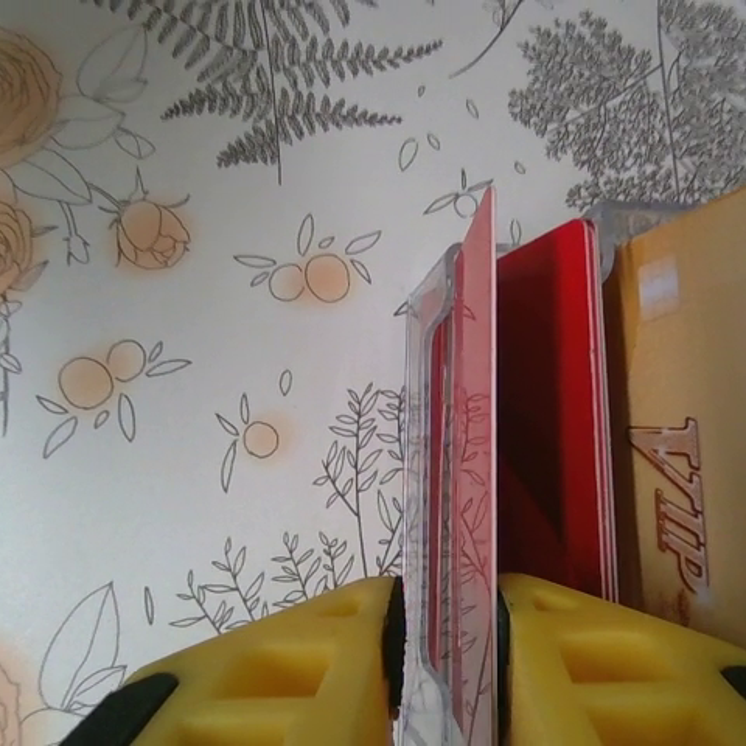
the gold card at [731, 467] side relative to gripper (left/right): Right.
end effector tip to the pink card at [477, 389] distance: 4 centimetres.
